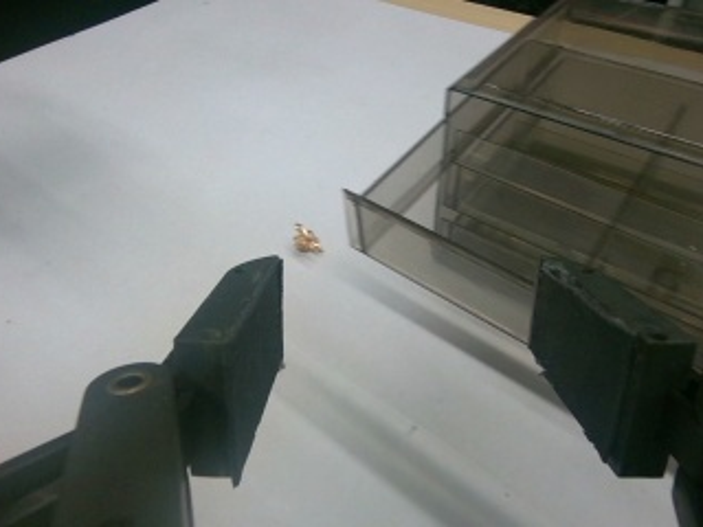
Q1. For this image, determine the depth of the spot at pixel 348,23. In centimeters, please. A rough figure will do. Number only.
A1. 51

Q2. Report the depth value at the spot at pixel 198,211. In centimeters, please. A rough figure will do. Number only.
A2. 32

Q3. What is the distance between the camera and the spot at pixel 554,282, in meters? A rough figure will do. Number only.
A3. 0.09

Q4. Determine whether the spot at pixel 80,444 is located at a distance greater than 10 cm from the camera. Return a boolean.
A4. false

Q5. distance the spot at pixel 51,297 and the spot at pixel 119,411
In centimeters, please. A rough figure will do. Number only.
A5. 25

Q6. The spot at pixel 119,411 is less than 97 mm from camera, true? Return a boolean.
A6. true

